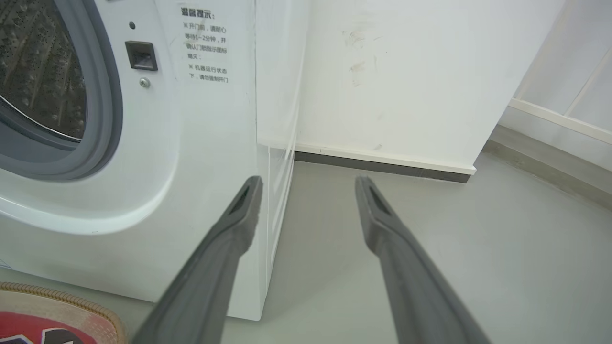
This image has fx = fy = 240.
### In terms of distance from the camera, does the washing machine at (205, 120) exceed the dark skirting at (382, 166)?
No

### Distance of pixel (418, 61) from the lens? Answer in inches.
About 27.7 in

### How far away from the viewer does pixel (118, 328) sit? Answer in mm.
About 308 mm

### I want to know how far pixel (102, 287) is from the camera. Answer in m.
About 0.430 m

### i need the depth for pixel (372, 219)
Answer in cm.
About 8.7 cm

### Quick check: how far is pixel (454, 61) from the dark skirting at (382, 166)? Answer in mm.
About 407 mm

